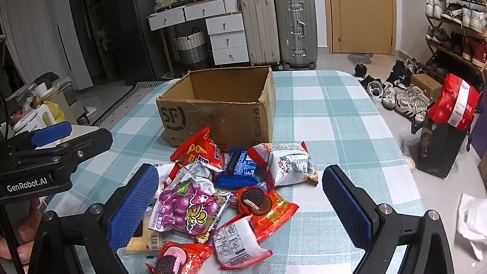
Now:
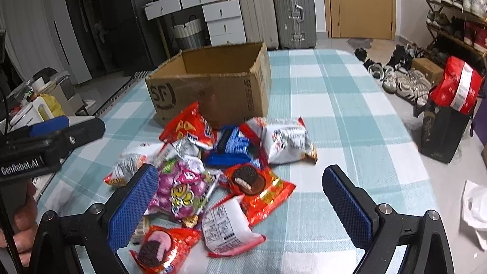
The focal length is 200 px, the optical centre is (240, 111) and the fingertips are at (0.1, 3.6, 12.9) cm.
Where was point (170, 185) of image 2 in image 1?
[186, 206]
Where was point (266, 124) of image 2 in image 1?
[272, 150]
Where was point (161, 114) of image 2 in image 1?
[170, 134]
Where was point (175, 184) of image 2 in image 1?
[190, 205]
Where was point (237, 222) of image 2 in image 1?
[247, 239]
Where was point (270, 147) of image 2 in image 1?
[276, 172]
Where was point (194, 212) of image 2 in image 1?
[206, 229]
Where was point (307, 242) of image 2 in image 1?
[308, 256]
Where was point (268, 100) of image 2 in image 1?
[273, 124]
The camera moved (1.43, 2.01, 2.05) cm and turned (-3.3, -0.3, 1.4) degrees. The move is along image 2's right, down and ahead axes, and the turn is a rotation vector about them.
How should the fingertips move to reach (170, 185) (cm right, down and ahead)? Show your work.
In image 1: (186, 206)
Lens distortion: large, but it has little effect on this depth
Corrected for the turn = (186, 206) rotated by (3.3, 0.3, -1.4) degrees = (191, 193)
Parallax in x = 191 - 170 = 21 px
Pixels from centre = 191 - 240 = -49 px
Depth = (focal length * move right - pixels from centre * move ahead) / parallax = (200 * 1.43 - (-49) * 2.05) / 21 = (286 - (-100.45)) / 21 = 386.45 / 21 = 18.4 cm
Right of the camera ~ -7.0 cm
Down from the camera ~ 7.5 cm
From the fingertips = (right, down, depth) - fingertips = (-7.0, 7.5, 18.4) - (0.1, 3.6, 12.9) = (-7.1, 3.9, 5.5) cm
Between the fingers? no
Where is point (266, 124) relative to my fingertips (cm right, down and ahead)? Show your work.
In image 1: (272, 150)
Lens distortion: too large to triangulate
Depth ~ 24.6 cm
Right of the camera = (x - centre x) * depth / focal length = (266 - 240) * 24.6 / 200 = 3.2 cm
Down from the camera = (y - centre y) * depth / focal length = (124 - 111) * 24.6 / 200 = 1.6 cm
From the fingertips = (right, down, depth) - fingertips = (3.2, 1.6, 24.6) - (0.1, 3.6, 12.9) = (3.1, -2.0, 11.7) cm
Between the fingers? no
